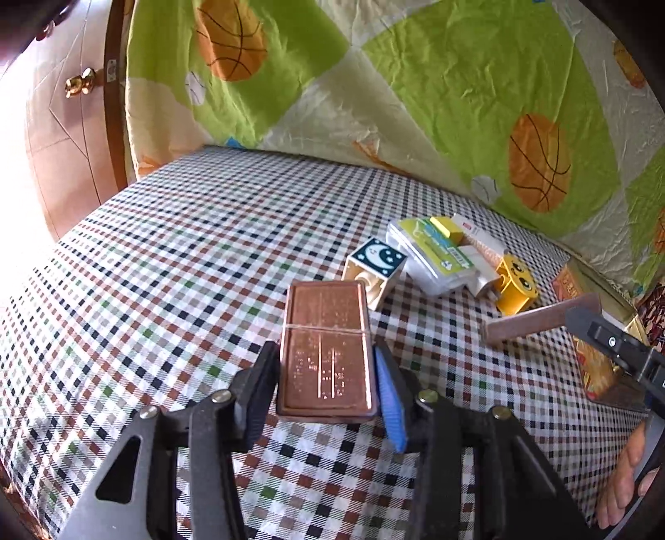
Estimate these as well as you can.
**Question:** How wide is the copper-coloured case at (326, 377), for grasping purposes?
Options: 41mm | 68mm
**Answer:** 41mm

**Question:** Which one is farther, camera-wise: the copper-coloured case at (326, 377) or the basketball-print sheet at (319, 72)?
Options: the copper-coloured case | the basketball-print sheet
**Answer:** the basketball-print sheet

